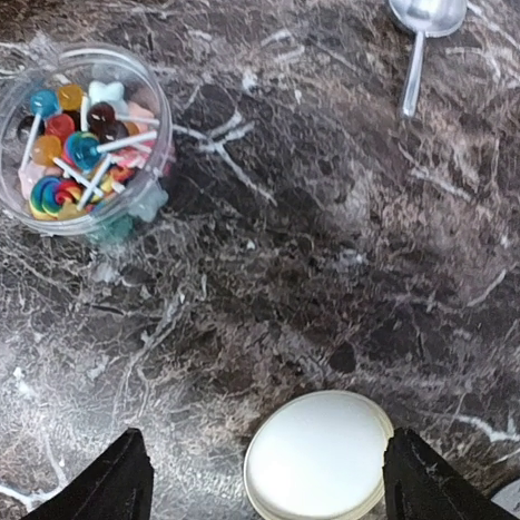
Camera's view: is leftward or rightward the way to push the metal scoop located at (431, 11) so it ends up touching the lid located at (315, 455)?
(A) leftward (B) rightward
(A) leftward
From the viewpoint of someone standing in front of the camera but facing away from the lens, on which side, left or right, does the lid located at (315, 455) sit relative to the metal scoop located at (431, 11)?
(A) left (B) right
(A) left
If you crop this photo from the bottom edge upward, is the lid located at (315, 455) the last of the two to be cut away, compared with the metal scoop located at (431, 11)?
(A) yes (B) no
(B) no
